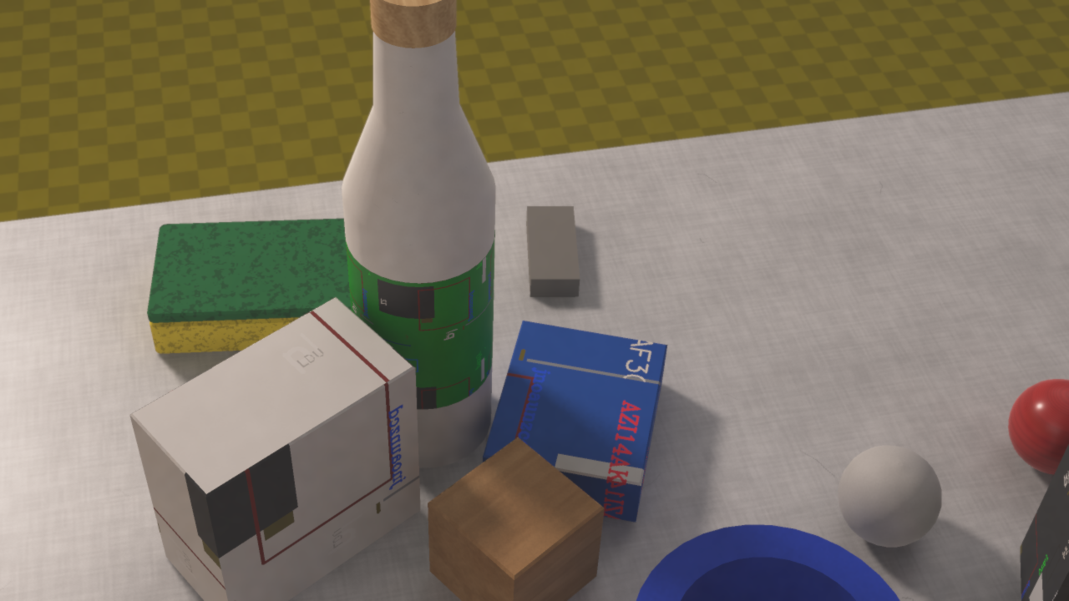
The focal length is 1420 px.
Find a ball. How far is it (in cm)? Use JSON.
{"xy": [889, 496], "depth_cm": 58.3}
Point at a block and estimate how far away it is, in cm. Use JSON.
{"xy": [514, 531], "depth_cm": 55.0}
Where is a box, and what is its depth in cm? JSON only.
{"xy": [283, 458], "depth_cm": 52.3}
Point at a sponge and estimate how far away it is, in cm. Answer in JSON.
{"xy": [242, 280], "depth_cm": 67.3}
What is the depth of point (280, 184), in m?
2.034
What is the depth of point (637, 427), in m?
0.618
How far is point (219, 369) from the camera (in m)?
0.546
